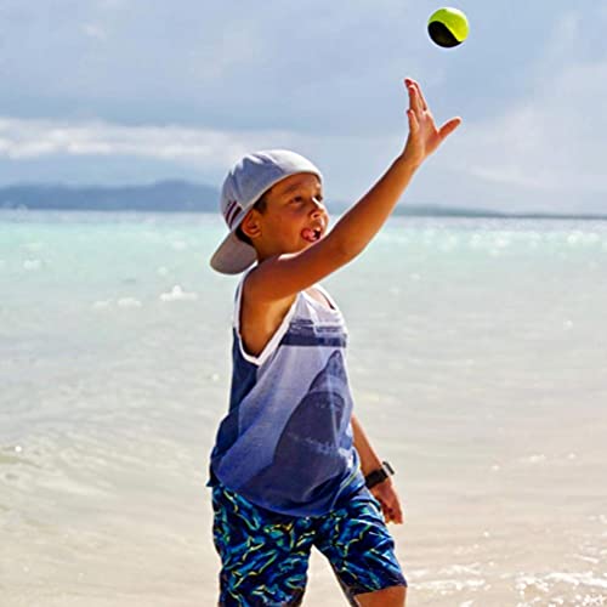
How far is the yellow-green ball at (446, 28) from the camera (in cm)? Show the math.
Opposite edges: (427, 28), (469, 28)
True size: about 13.0 cm
Size in the image = 469 - 427 = 42 px
Focal length: about 1130 px
Distance from the camera = focal length * true size / size in the image = 1130 * 13.0 / 42 = 349.8 cm
